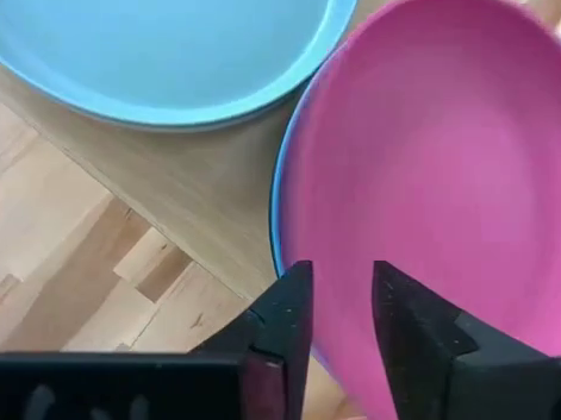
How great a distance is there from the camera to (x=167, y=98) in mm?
182

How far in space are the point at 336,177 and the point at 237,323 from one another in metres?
0.11

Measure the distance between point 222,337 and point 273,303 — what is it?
0.01 meters

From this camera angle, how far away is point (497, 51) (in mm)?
180

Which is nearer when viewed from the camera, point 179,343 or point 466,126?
point 466,126

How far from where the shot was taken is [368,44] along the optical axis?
157 millimetres

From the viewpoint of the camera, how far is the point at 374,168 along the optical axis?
178 mm

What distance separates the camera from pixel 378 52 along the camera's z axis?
0.16m

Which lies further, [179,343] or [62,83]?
[179,343]

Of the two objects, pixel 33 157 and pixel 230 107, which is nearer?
pixel 230 107

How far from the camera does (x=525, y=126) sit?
0.634 ft

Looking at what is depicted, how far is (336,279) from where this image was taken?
0.16 metres

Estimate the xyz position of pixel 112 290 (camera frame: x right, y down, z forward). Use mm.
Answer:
(-137, 66, 327)

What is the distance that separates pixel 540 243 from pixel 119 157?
0.22m

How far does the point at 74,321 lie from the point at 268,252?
20.9cm

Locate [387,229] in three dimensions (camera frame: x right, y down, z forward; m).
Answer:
(0.051, 0.009, 0.181)

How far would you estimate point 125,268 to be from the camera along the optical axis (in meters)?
0.33

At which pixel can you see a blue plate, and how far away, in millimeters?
(278, 220), 149 millimeters
